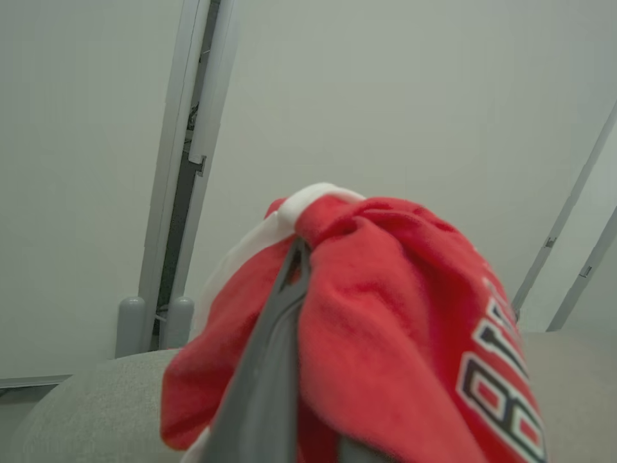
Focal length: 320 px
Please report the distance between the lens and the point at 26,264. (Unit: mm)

451 mm

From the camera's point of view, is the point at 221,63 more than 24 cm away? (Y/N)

Y

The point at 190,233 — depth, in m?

0.527 m

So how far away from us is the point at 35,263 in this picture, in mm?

456 mm

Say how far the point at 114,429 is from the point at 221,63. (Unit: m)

0.435 m

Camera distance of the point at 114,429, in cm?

23.3 cm

